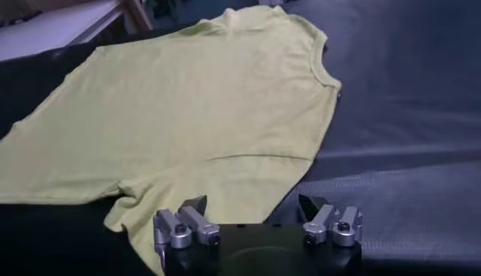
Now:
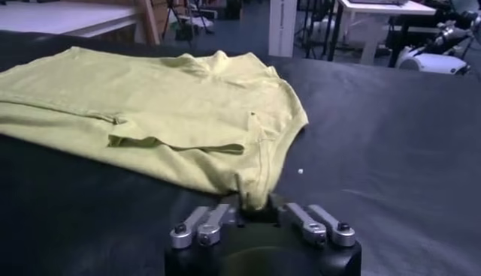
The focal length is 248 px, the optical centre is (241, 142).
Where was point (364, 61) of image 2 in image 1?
out of view
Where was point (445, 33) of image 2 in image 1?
out of view
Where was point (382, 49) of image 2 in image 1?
out of view
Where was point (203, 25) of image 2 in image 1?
out of view
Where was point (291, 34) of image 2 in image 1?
out of view
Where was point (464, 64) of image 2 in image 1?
out of view
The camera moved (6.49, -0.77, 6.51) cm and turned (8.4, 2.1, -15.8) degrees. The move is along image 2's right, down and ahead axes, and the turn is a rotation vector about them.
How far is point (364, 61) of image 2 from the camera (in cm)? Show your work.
Match in image 1: out of view, so can't triangulate
Depth ≈ 134.3 cm
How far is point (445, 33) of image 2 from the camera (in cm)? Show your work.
Match in image 1: out of view, so can't triangulate
Depth ≈ 163.2 cm
